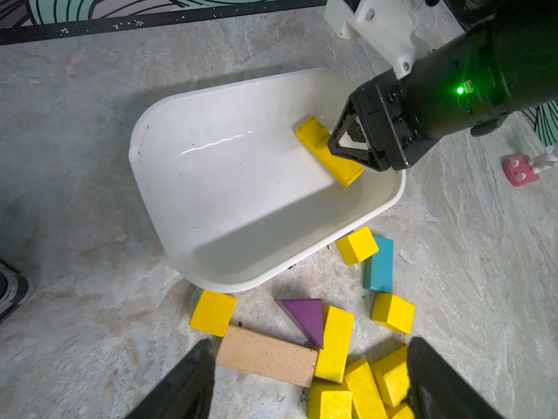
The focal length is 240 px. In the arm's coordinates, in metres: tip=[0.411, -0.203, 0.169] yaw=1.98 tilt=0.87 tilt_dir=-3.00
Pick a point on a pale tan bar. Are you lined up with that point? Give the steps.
Pale tan bar: pixel (265, 356)
Spot straight below the gripper: (262, 321)
Gap right in the picture ≈ 0.004 m
Gap up in the picture ≈ -0.027 m
Picture right, in the arm's axes = (cos(yaw), sin(yaw)) = (cos(1.98), sin(1.98)) = (-0.398, 0.917)
Picture up, in the arm's axes = (-sin(yaw), cos(yaw)) = (-0.917, -0.398)
Move = gap right * picture right + gap up * picture up = 0.004 * (-0.398, 0.917) + (-0.027) * (-0.917, -0.398) = (0.023, 0.014) m
New position = tip + move = (0.411, -0.203) + (0.023, 0.014) = (0.434, -0.189) m
Length of the move = sqrt(0.023^2 + 0.014^2) = 0.027 m
Lined up (within 0.02 m)? 0.027 >= 0.02, so no
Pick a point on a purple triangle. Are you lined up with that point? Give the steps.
Purple triangle: pixel (306, 316)
Spot straight below the gripper: (262, 321)
Gap right in the picture ≈ 0.038 m
Gap up in the picture ≈ 0.004 m
Picture right, in the arm's axes = (cos(yaw), sin(yaw)) = (cos(1.98), sin(1.98)) = (-0.398, 0.917)
Picture up, in the arm's axes = (-sin(yaw), cos(yaw)) = (-0.917, -0.398)
Move = gap right * picture right + gap up * picture up = 0.038 * (-0.398, 0.917) + 0.004 * (-0.917, -0.398) = (-0.019, 0.033) m
New position = tip + move = (0.411, -0.203) + (-0.019, 0.033) = (0.392, -0.170) m
Length of the move = sqrt((-0.019)^2 + 0.033^2) = 0.038 m
Lined up (within 0.02 m)? 0.038 >= 0.02, so no
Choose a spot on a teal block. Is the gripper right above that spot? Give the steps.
Teal block: pixel (380, 264)
Spot straight below the gripper: (262, 321)
Gap right in the picture ≈ 0.130 m
Gap up in the picture ≈ 0.055 m
Picture right, in the arm's axes = (cos(yaw), sin(yaw)) = (cos(1.98), sin(1.98)) = (-0.398, 0.917)
Picture up, in the arm's axes = (-sin(yaw), cos(yaw)) = (-0.917, -0.398)
Move = gap right * picture right + gap up * picture up = 0.130 * (-0.398, 0.917) + 0.055 * (-0.917, -0.398) = (-0.102, 0.097) m
New position = tip + move = (0.411, -0.203) + (-0.102, 0.097) = (0.309, -0.106) m
Length of the move = sqrt((-0.102)^2 + 0.097^2) = 0.141 m
Lined up (within 0.02 m)? 0.141 >= 0.02, so no
